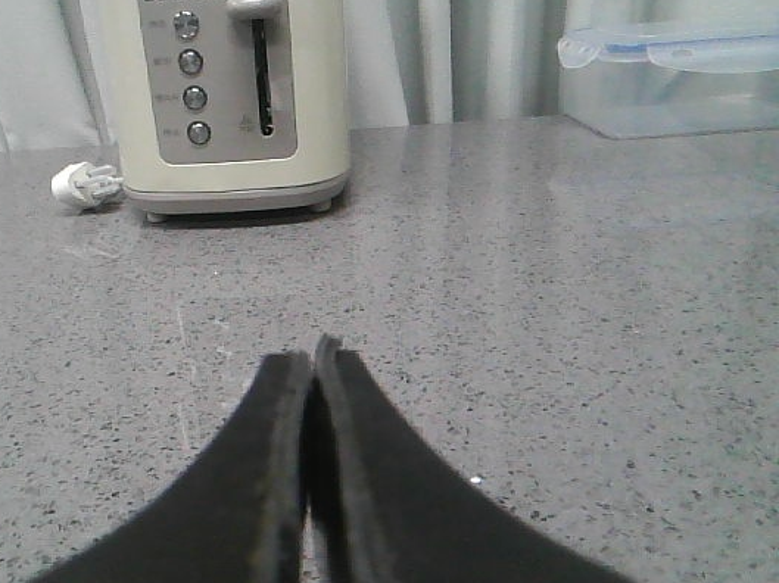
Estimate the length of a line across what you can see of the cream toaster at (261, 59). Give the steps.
True span ≈ 13.8 cm
Edges: (110, 69), (344, 54)
Span in the image = √((344 − 110)² + (69 − 54)²) = 234 px
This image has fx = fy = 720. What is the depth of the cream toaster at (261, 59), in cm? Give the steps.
Depth = focal length × true span / span in the image = 720 × 13.8 / 234 = 42.5 cm
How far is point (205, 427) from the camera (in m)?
0.265
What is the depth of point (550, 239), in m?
0.408
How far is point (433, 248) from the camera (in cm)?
40.7
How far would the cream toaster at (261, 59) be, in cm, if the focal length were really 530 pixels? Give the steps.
Depth = focal length × true span / span in the image = 530 × 13.8 / 234 = 31.3 cm
